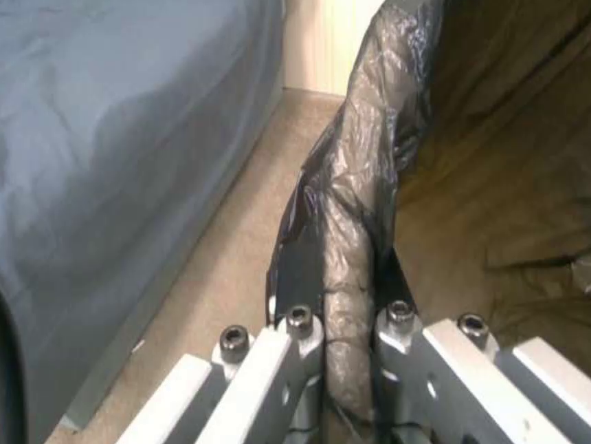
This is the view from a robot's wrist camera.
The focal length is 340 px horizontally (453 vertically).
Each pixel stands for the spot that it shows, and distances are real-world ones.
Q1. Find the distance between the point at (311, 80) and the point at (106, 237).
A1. Looks like 689 mm.

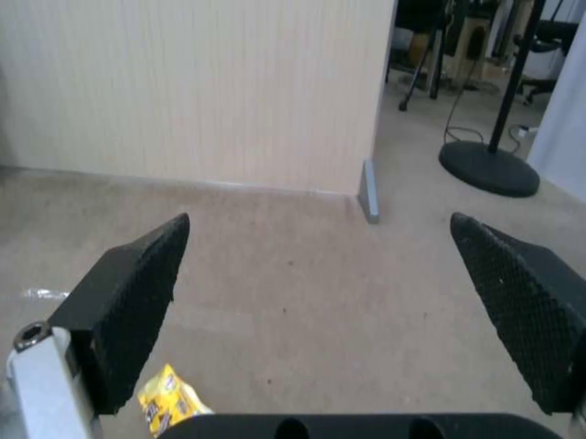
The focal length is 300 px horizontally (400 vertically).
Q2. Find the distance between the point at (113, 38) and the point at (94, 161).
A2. Looks like 352 mm.

